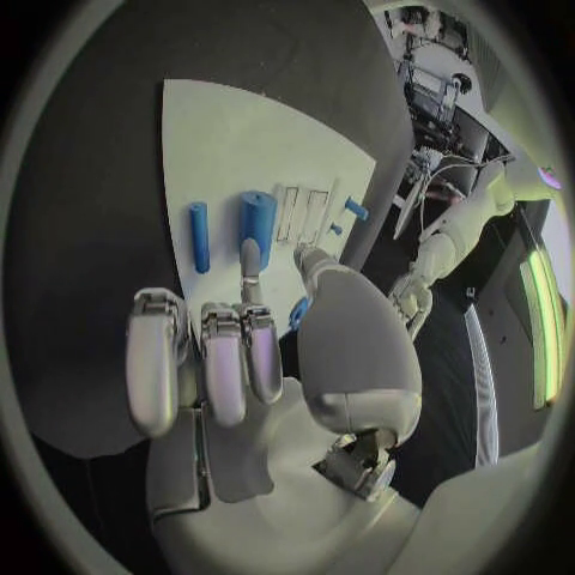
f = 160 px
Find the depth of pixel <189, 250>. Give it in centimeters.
13.0 cm.

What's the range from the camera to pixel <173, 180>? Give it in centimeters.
9.0 cm.

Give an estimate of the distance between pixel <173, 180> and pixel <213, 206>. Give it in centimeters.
4.1 cm.

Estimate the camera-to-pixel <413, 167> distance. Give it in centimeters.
102.8 cm.

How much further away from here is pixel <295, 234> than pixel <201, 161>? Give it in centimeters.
11.2 cm.

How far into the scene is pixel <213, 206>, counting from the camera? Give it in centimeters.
12.6 cm.

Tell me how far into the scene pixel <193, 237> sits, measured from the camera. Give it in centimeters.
11.6 cm.

